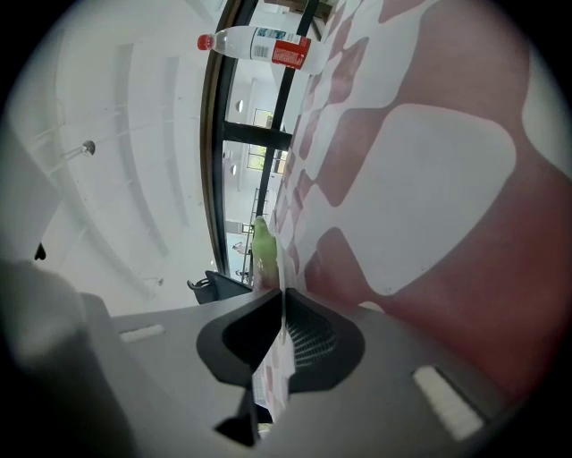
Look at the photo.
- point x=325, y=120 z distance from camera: 14.4 cm
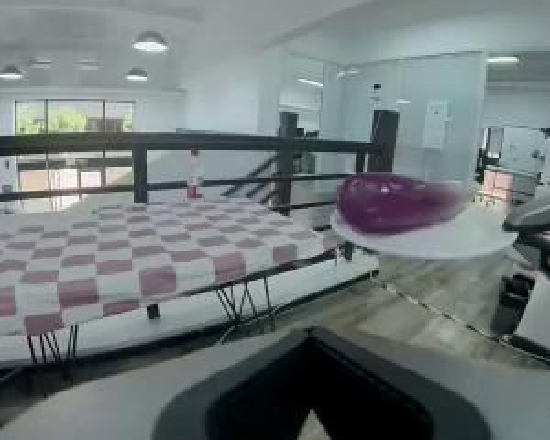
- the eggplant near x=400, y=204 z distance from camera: 18.9 cm
